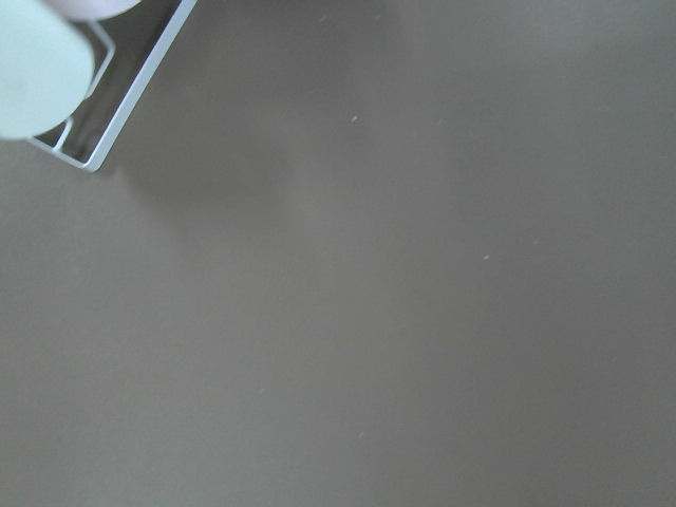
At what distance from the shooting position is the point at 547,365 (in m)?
0.333

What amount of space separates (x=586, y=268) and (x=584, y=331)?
0.043m

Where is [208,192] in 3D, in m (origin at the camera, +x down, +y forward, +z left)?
(-0.045, 0.348, 0.092)

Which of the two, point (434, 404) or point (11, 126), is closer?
point (11, 126)

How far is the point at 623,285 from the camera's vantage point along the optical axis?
1.100 ft

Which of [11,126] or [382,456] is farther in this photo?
[382,456]

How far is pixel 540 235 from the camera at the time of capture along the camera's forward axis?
340 millimetres

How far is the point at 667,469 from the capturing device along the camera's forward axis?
0.328 metres

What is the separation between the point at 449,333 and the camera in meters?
0.336

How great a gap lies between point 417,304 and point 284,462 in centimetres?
14.1

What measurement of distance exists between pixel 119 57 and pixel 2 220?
5.65 inches

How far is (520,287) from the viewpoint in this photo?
1.106 feet

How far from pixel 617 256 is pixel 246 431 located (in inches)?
11.08

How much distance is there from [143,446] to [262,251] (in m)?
0.156

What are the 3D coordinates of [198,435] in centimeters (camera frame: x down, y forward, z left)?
(12.3, 33.7, 9.6)

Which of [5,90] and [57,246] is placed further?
[57,246]

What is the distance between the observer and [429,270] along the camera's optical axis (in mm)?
340

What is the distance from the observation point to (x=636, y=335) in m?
0.332

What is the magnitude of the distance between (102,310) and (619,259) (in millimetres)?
360

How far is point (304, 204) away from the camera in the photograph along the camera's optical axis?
1.136 ft

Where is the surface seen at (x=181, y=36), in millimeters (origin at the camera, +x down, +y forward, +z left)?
(-160, 356, 114)
